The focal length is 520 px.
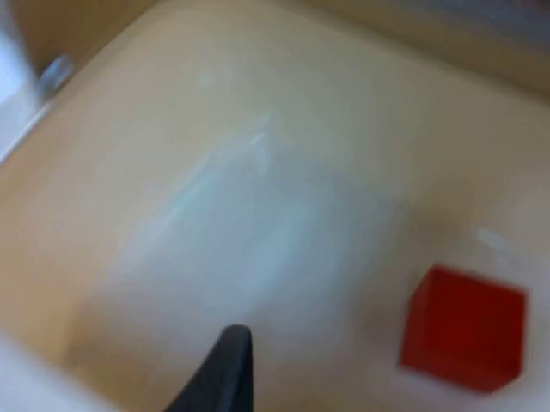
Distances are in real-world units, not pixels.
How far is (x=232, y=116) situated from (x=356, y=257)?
14.7 centimetres

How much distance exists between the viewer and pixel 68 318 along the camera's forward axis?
12.22 inches

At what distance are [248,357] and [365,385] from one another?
212 millimetres

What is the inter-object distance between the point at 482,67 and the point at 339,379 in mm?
291

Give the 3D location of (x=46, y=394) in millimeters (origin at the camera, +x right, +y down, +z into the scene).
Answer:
(-124, 95, 289)

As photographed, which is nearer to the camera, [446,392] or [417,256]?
[446,392]

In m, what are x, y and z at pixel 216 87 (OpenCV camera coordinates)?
(-0.046, -0.106, 0.413)

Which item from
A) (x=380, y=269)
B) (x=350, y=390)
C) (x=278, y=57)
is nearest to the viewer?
(x=350, y=390)

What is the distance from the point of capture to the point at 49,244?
33.5 centimetres

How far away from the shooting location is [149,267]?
0.329 m

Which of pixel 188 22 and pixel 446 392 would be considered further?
pixel 188 22

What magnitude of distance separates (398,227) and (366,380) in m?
0.104

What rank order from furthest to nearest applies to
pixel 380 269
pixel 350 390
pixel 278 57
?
pixel 278 57 > pixel 380 269 > pixel 350 390

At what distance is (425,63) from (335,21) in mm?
86

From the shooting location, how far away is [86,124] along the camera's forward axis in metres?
0.388

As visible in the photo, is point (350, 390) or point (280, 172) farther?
point (280, 172)

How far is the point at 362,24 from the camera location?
0.454 meters

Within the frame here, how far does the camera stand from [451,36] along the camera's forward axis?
45.2cm

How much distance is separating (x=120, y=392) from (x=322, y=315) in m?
0.122

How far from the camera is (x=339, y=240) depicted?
342mm

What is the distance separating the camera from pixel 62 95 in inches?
15.83

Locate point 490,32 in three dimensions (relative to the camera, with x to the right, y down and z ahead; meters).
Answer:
(0.178, -0.155, 0.435)

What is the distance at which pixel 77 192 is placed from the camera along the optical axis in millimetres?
356
